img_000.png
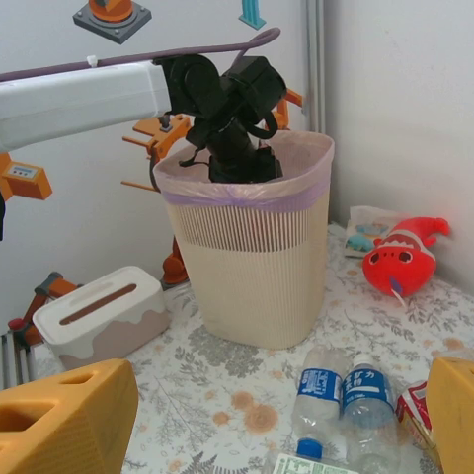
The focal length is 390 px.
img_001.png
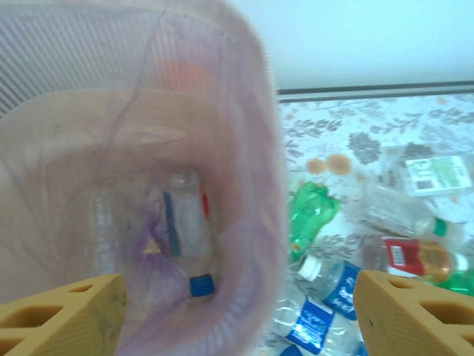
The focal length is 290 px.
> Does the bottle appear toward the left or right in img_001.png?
right
